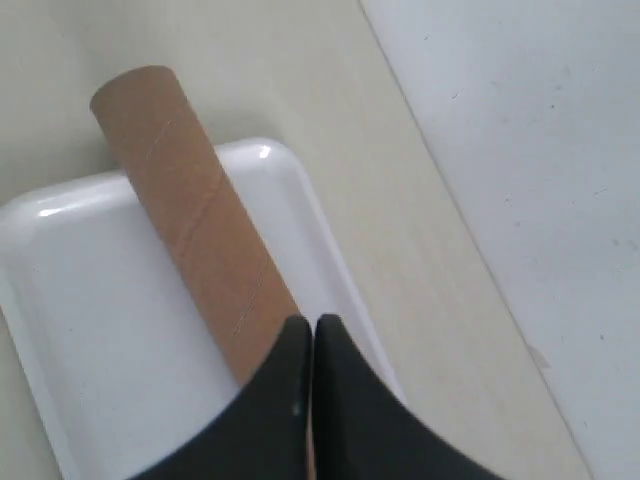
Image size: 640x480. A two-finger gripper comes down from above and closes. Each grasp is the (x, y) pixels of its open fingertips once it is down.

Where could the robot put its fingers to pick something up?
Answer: [[126, 234], [247, 207]]

